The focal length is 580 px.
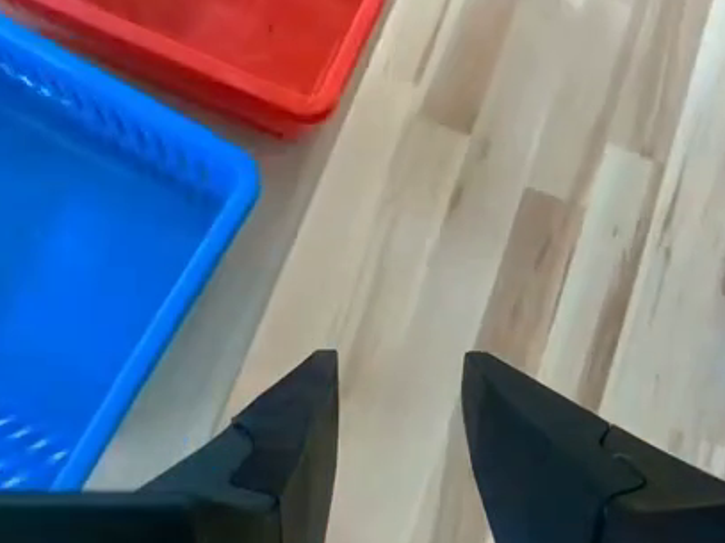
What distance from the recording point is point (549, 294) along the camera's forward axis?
1.233 ft

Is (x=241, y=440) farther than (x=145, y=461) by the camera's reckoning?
No

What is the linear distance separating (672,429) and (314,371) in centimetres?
35.6

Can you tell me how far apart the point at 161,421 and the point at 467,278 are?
0.685 feet

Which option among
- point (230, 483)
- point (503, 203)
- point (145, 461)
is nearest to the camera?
point (230, 483)

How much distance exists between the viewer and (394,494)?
0.350 m

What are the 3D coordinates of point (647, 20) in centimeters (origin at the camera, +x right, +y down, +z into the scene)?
(20.3, -17.9, 41.1)

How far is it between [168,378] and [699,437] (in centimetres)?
33.9

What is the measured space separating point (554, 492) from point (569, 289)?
1.077 feet

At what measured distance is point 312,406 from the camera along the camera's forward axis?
7.9cm

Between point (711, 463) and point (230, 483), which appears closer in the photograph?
point (230, 483)

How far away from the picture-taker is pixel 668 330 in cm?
37.9

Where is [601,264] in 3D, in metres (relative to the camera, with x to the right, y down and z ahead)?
(0.158, -0.005, 0.382)

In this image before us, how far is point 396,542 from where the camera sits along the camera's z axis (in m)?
0.345

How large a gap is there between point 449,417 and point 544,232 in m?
0.136

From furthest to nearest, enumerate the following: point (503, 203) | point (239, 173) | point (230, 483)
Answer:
point (503, 203)
point (239, 173)
point (230, 483)

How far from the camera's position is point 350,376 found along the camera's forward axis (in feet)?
1.173

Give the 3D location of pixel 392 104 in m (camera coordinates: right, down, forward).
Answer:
(0.020, -0.111, 0.385)

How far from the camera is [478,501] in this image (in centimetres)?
35.3

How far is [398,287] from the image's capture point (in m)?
0.368

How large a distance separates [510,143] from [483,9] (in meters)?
0.098

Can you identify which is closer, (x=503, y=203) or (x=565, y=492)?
(x=565, y=492)

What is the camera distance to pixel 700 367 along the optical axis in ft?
1.237
